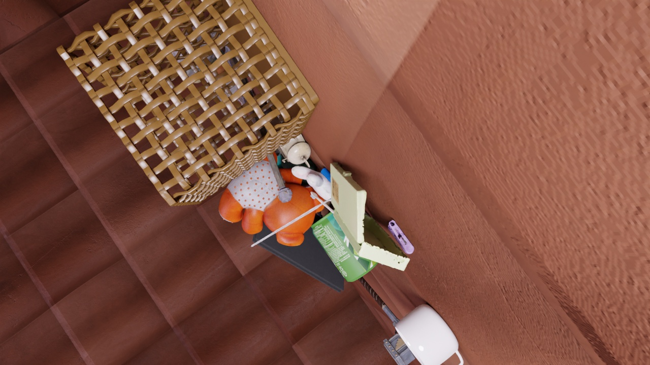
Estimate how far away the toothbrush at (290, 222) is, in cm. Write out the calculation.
Edges: (250, 245), (330, 208)
Real span across the line of sight ≈ 13.8 cm
Apparent span = √((330 − 250)² + (245 − 208)²) = 88 px
Focal length ≈ 470 px
Depth = focal length × real span / apparent span = 470 × 13.8 / 88 = 73.7 cm
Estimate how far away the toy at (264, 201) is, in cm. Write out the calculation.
Edges: (232, 179), (311, 225)
Real span across the line of sight ≈ 17.2 cm
Apparent span = √((311 − 232)² + (225 − 179)²) = 91 px
Depth = focal length × real span / apparent span = 470 × 17.2 / 91 = 88.8 cm
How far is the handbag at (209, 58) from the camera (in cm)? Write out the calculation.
Edges: (185, 72), (229, 47)
Real span across the line of sight ≈ 10.8 cm
Apparent span = √((229 − 185)² + (72 − 47)²) = 51 px
Depth = focal length × real span / apparent span = 470 × 10.8 / 51 = 99.5 cm
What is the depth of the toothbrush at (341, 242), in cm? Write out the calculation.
Edges: (318, 219), (369, 271)
Real span across the line of sight ≈ 13.1 cm
Apparent span = √((369 − 318)² + (271 − 219)²) = 73 px
Depth = focal length × real span / apparent span = 470 × 13.1 / 73 = 84.3 cm
